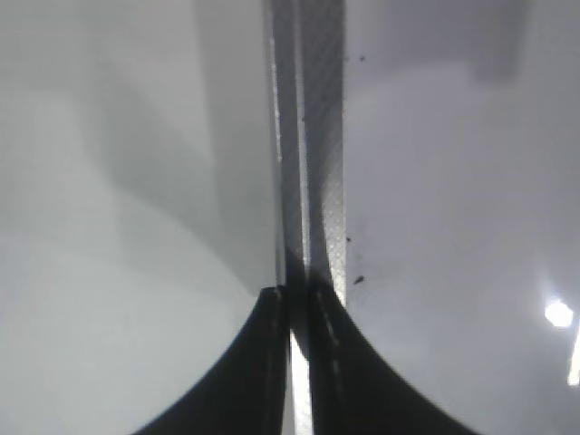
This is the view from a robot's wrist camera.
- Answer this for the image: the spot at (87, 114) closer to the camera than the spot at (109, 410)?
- Yes.
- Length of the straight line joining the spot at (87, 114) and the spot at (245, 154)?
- 0.038 m.
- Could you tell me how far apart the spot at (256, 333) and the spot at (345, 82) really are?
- 0.062 m.
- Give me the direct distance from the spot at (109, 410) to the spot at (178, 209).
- 0.071 m.
